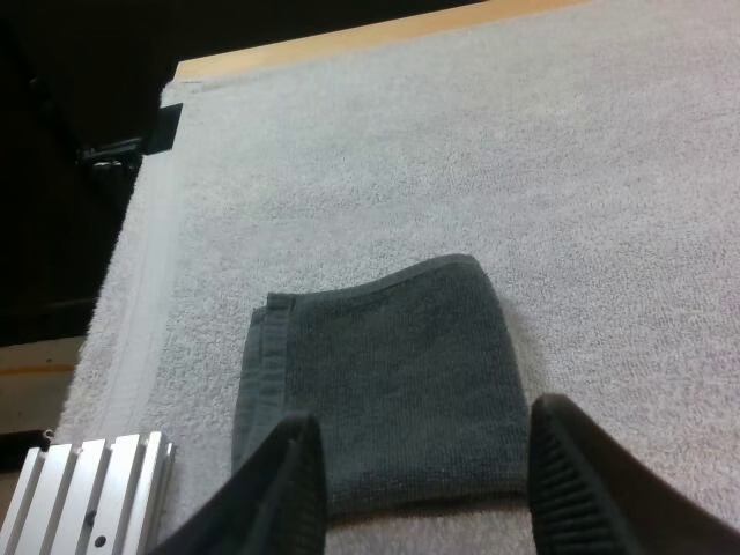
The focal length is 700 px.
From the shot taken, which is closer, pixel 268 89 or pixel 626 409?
pixel 626 409

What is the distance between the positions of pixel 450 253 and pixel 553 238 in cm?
6.0

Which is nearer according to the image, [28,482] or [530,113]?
[28,482]

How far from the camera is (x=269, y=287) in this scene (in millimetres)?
417

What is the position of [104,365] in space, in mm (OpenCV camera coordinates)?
(-156, 43, 396)

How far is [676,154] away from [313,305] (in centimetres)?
24.4

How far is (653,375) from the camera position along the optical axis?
13.44 inches

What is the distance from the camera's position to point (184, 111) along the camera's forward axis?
55.7cm

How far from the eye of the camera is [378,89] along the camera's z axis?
53.4cm

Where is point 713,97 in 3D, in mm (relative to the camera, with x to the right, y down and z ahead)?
(216, -126, 466)

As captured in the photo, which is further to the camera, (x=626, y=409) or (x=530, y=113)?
(x=530, y=113)

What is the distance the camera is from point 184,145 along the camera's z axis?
52.7 centimetres

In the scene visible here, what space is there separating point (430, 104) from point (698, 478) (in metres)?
0.314

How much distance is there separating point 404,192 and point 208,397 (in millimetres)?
179

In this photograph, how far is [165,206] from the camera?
48.2 cm

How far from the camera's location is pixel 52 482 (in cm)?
35.2

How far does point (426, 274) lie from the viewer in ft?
1.222

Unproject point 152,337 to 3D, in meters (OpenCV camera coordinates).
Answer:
(-0.133, 0.027, 0.405)

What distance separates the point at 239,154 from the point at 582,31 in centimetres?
27.4

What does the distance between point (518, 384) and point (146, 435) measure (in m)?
0.191

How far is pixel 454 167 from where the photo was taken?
462mm
